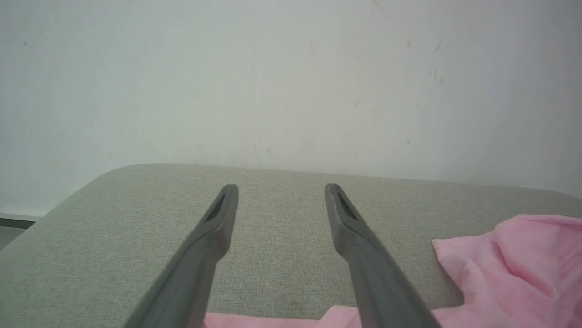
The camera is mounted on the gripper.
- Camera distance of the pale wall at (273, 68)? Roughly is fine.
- 49 centimeters.
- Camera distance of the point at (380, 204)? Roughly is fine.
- 35 centimeters.
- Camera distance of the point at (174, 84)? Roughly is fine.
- 51 centimeters.
